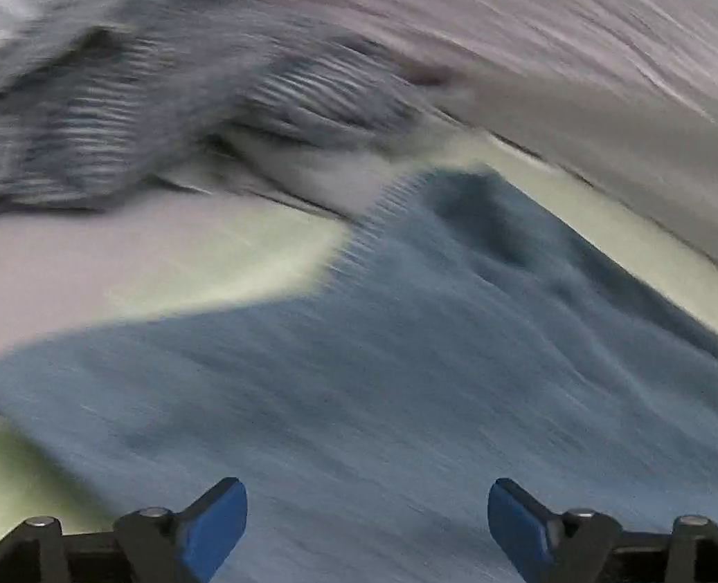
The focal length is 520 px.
Question: Can you tell how far the crumpled grey striped garment at pixel [147, 118] is from the camera? In cm, please. Number only.
Answer: 34.2

Question: What's the distance from my viewpoint to the surface at [278, 143]? In cm, please. Number only.
Answer: 37.3

Question: Tell which is farther away: the surface at [31, 315] or the surface at [65, 214].
Answer: surface at [65, 214]

